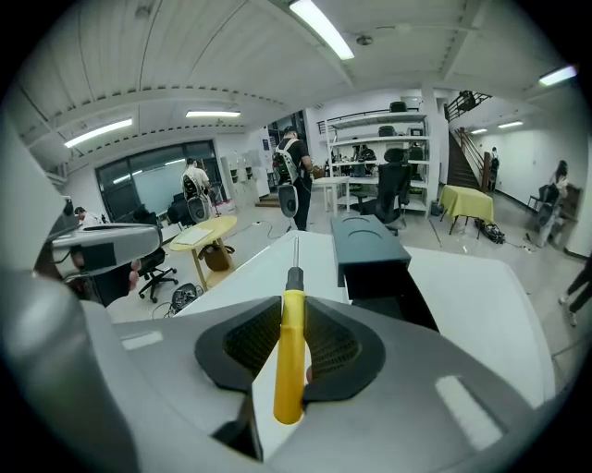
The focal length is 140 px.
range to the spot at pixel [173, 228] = 329.4 centimetres
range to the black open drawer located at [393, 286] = 25.7 centimetres
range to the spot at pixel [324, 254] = 40.2 centimetres
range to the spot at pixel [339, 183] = 215.4 centimetres
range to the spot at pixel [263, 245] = 223.1 centimetres
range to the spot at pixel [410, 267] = 28.9 centimetres
